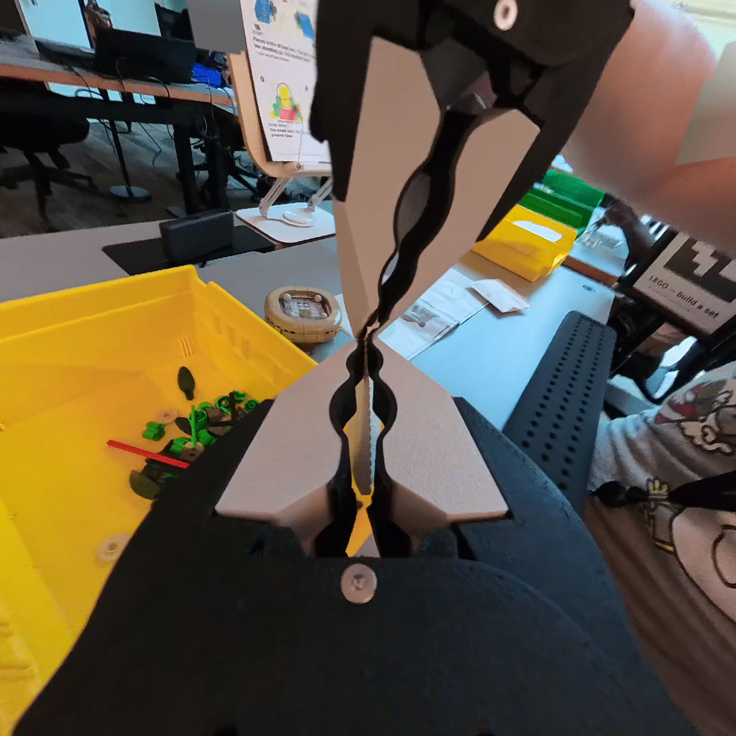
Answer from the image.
The packet seen at 362,442 has a depth from the camera of 0.145 m.
The segment joining the red rod seen at 147,454 and the packet seen at 362,442 has a length of 0.216 m.
Of the tan lego model seen at 303,312 and the yellow bin seen at 99,318, the one nearer the lens is the yellow bin.
Ranking the red rod seen at 147,454 and the instruction stand seen at 278,99 by depth, the farther comes out as the instruction stand.
The tan lego model seen at 303,312 and the yellow bin seen at 99,318 sit about 0.197 m from each other.
The camera depth at the point at 452,404 is 0.093 m.
The camera's distance to the point at 71,50 comes out to 1.165 m.
